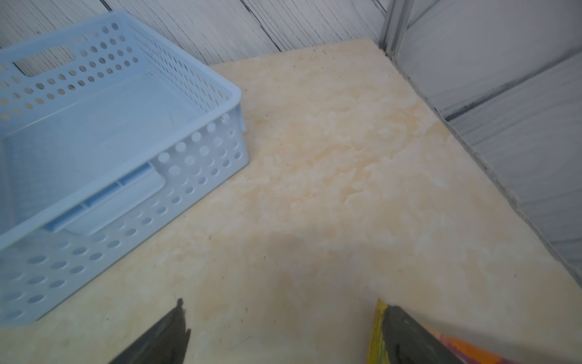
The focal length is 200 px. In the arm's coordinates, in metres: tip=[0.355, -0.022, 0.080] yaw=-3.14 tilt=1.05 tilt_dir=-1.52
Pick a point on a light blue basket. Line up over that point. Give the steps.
Light blue basket: at (201, 164)
Where the gripper would land: (295, 321)
Offset right in the image ≈ -0.080 m
Offset up in the image ≈ 0.108 m
Image right, in the arm's axes = (cos(yaw), sin(yaw)) = (cos(-3.14), sin(-3.14)) = (-1.000, -0.002)
Image up, in the arm's axes = (-sin(yaw), cos(yaw)) = (0.002, -1.000)
Move = offset right * image right + offset up * image up = -0.080 * (-1.000, -0.002) + 0.108 * (0.002, -1.000) = (0.080, -0.108) m
New position = tip + move = (0.355, -0.022) + (0.080, -0.108) = (0.435, -0.130) m
Length of the move = sqrt(0.080^2 + (-0.108)^2) = 0.134 m
Lined up before moving (within 0.02 m)? 0.134 >= 0.02, so no
